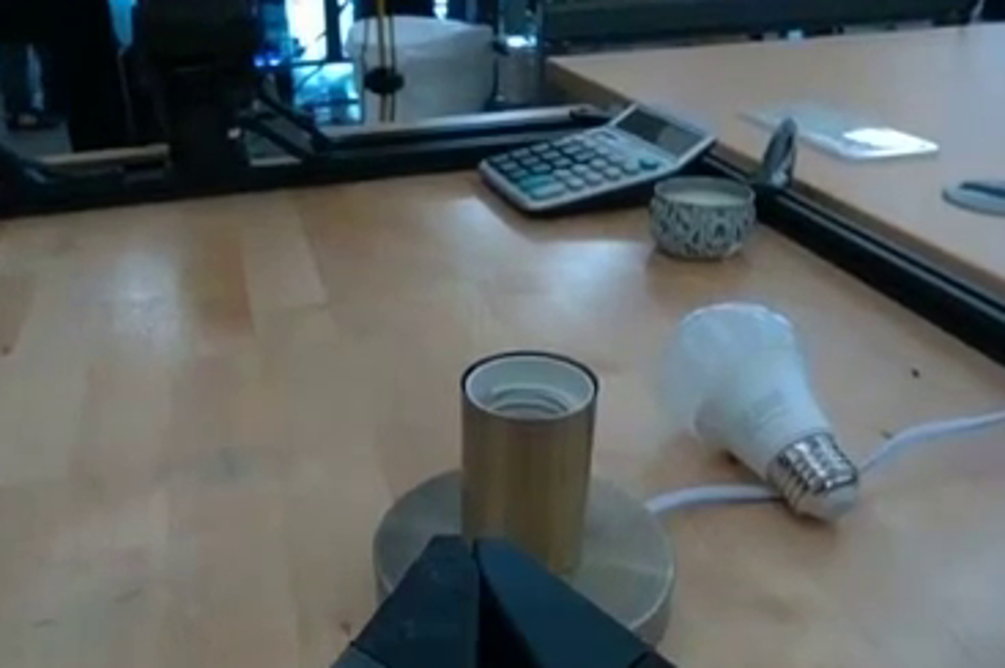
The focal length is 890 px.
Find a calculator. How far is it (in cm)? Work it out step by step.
Position in the image: (570, 173)
Edges: (507, 196), (700, 126)
Size in the image = √((700 − 507)² + (196 − 126)²) = 205 px
True size ≈ 14.9 cm
Depth = focal length × true size / size in the image = 890 × 14.9 / 205 = 64.7 cm
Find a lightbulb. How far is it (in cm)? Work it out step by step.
Position in the image: (740, 398)
Edges: (702, 311), (791, 508)
Size in the image = √((791 − 702)² + (508 − 311)²) = 216 px
True size ≈ 8.6 cm
Depth = focal length × true size / size in the image = 890 × 8.6 / 216 = 35.4 cm
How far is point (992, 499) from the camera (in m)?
0.329
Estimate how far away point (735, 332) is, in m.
0.348
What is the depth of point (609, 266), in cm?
54.3
